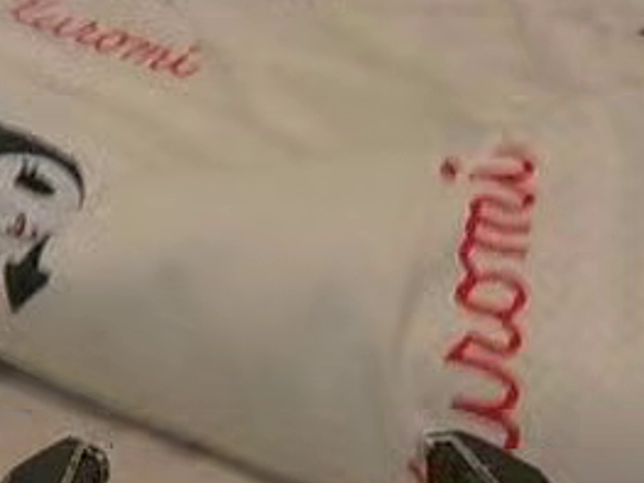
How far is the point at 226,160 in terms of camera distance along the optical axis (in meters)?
0.51

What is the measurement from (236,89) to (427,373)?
0.29 meters

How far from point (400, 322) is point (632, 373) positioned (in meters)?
0.07

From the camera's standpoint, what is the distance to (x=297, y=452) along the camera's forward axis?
0.37 metres

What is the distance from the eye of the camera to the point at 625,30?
0.62 meters

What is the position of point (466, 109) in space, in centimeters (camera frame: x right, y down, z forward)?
(7.5, -6.9, 56.9)

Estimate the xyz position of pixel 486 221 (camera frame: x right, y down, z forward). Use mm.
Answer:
(56, -6, 367)

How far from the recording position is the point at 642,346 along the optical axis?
335 millimetres

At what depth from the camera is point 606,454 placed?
1.071 feet

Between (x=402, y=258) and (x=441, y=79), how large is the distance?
25.3 cm

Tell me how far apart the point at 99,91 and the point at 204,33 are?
10.2cm

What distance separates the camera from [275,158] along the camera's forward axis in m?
0.53

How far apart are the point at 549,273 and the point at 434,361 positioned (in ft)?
0.16

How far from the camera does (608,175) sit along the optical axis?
0.38m

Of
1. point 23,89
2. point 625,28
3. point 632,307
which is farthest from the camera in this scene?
point 625,28

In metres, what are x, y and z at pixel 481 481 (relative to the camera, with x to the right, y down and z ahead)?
(0.015, 0.023, 0.095)

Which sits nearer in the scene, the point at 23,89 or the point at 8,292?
the point at 8,292

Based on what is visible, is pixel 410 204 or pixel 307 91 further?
pixel 307 91

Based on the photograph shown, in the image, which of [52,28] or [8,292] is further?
[52,28]

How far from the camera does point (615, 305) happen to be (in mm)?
344

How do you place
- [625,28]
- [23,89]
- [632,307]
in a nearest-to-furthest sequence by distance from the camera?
1. [632,307]
2. [23,89]
3. [625,28]

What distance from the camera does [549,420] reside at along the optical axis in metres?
0.33

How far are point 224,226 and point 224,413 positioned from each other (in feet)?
0.23
